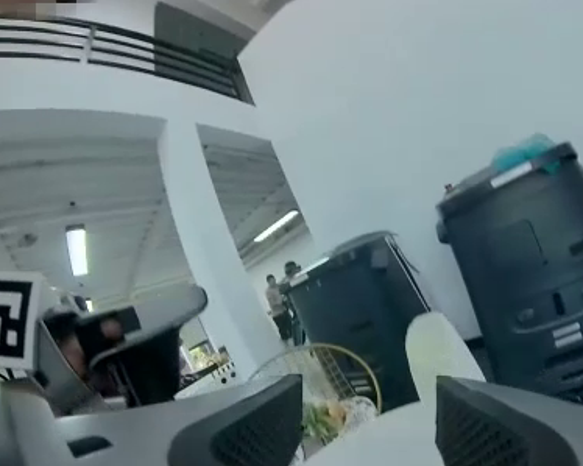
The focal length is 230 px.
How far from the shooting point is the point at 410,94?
1.396 meters

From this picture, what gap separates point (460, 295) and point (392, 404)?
36.27 inches

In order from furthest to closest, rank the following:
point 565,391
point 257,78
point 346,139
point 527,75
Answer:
point 257,78, point 346,139, point 527,75, point 565,391

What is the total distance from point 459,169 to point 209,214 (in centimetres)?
159.3

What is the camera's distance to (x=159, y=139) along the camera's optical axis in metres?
1.689

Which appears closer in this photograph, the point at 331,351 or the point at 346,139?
the point at 331,351

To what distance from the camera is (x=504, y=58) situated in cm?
94.7

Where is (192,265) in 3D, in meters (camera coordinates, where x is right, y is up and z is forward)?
(-0.611, -0.189, 1.466)

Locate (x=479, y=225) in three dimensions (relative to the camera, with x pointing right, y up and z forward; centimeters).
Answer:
(59.7, 4.0, 60.4)

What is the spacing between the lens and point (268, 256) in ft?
20.976

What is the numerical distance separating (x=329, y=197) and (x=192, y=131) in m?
1.141

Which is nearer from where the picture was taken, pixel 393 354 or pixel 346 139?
pixel 393 354

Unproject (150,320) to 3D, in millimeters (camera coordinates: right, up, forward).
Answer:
(-104, -58, 161)

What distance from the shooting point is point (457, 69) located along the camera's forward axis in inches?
45.79

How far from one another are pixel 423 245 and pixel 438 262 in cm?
16.3

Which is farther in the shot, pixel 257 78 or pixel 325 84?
pixel 257 78

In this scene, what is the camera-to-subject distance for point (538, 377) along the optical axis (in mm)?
438

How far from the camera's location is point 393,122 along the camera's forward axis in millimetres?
1499

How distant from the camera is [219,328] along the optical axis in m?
1.370

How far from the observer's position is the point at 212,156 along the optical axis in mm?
2557

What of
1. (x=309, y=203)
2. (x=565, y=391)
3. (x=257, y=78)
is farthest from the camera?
(x=257, y=78)

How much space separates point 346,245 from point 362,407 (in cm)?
69.8

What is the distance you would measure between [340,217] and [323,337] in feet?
3.440
